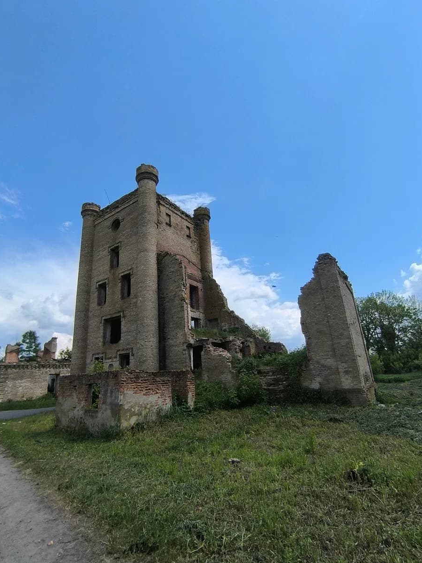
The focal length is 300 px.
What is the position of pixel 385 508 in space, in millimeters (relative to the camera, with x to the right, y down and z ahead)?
(2108, 2734, 3561)

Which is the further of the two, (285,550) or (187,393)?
(187,393)

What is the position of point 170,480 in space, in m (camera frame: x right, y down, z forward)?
(-0.66, 3.25, 4.76)

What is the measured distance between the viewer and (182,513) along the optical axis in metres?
3.66

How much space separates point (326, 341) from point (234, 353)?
16.9ft

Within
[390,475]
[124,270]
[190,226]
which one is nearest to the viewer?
[390,475]

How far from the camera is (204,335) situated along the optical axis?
16448mm

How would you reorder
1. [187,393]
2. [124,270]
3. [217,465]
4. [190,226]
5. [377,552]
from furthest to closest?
[190,226] → [124,270] → [187,393] → [217,465] → [377,552]

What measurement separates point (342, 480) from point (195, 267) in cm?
1719

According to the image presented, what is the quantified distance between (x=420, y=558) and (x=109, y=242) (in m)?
20.0

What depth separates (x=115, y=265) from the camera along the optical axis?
1937 centimetres

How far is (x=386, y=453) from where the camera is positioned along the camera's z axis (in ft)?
17.9

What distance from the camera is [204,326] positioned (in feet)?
64.0

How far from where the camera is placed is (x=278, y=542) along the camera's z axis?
299 cm

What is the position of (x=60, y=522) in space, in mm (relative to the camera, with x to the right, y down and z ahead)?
(-1955, 3118, 3741)

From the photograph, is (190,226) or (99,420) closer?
(99,420)

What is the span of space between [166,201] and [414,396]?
698 inches

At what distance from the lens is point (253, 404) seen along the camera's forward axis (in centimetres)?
1196

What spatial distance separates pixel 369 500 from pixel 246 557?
6.60 ft

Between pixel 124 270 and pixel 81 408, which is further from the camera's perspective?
pixel 124 270

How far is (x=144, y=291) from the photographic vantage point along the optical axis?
1618 centimetres

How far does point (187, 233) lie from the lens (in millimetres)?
21348

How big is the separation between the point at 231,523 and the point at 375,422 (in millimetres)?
6505
